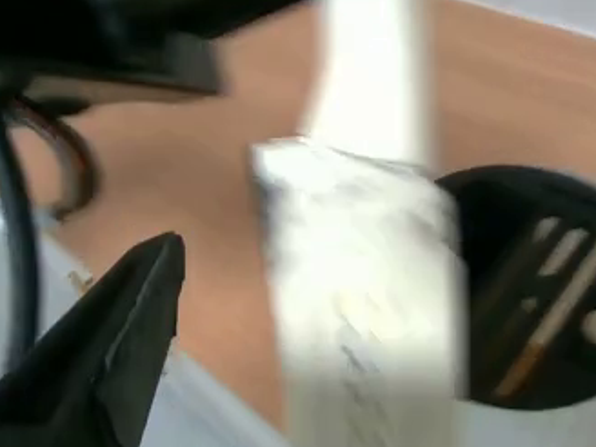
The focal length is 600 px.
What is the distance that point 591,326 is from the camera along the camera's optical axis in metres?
0.252

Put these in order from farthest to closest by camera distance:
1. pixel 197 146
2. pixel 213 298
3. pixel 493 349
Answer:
pixel 197 146 > pixel 213 298 > pixel 493 349

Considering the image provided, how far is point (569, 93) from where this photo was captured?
648mm

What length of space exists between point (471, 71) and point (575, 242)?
0.478 m

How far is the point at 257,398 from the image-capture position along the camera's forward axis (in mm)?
495

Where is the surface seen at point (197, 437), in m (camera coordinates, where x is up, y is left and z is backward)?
(-0.510, 0.236, -1.417)

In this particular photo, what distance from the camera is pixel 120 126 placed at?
82.7 centimetres

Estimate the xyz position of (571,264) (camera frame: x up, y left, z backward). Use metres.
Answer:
(-0.020, -0.133, -0.275)

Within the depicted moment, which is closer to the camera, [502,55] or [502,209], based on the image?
[502,209]

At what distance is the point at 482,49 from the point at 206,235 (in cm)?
40.7

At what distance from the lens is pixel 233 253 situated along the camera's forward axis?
2.026 feet

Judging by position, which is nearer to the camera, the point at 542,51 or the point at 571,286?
the point at 571,286

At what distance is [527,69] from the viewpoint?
27.21 inches

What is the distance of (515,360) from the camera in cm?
25.2

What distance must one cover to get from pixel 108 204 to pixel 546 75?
0.530m

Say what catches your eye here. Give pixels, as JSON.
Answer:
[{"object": "blade", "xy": [360, 364]}]

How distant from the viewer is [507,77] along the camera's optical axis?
690 mm

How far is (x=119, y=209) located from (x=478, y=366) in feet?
1.774
